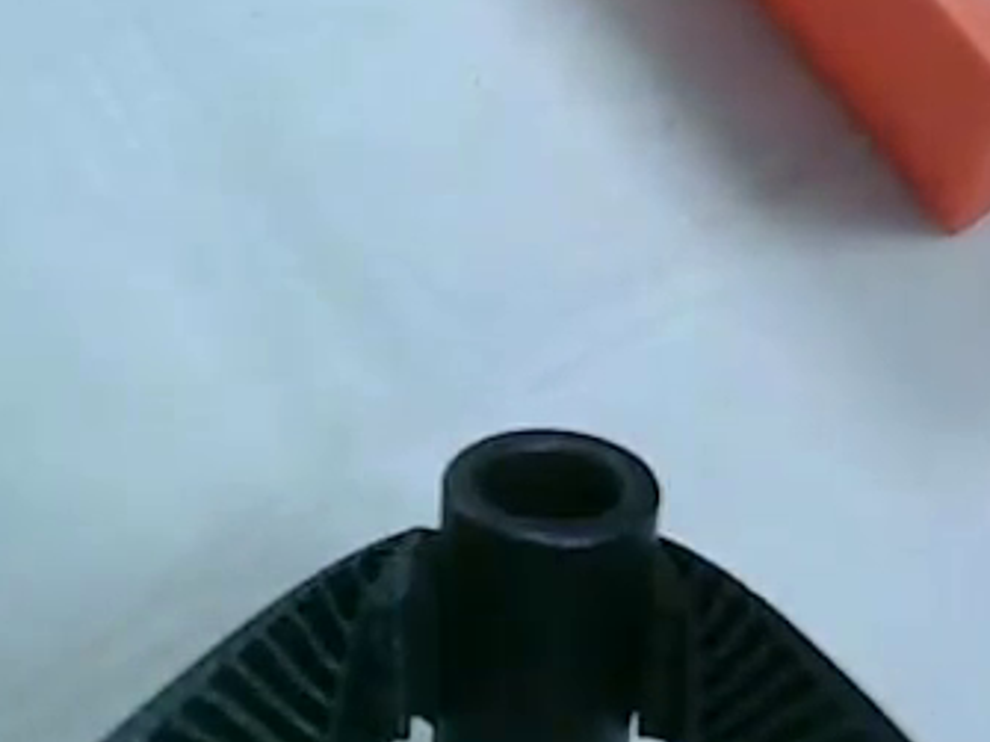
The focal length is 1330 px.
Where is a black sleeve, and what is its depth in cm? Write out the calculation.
Location: (548, 666)
Opposite edges: (427, 634), (647, 659)
Size in pixels = sqrt((647 - 427)^2 + (659 - 634)^2) = 221 px
Actual size ≈ 2.1 cm
Distance from the camera = focal length * actual size / size in pixels = 1330 * 2.1 / 221 = 12.6 cm
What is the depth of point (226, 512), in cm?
19.7
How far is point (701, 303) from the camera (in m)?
0.193
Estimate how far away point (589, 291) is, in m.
0.196
